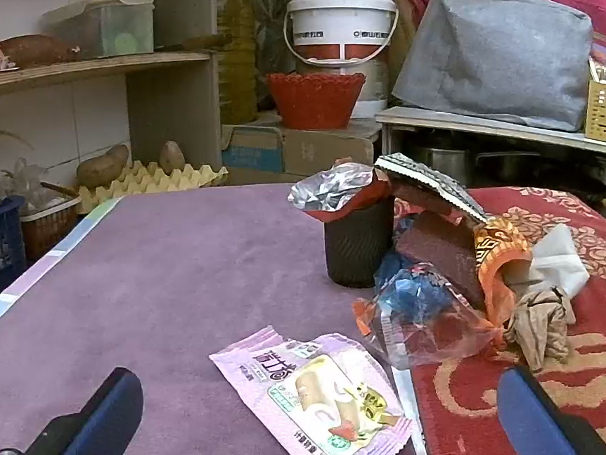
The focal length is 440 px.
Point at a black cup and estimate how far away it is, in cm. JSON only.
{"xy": [358, 242], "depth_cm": 34.0}
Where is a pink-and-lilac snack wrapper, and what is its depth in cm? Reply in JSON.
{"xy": [323, 394], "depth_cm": 21.4}
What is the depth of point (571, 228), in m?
0.468
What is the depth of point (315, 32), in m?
1.027
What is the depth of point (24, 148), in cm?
69.2
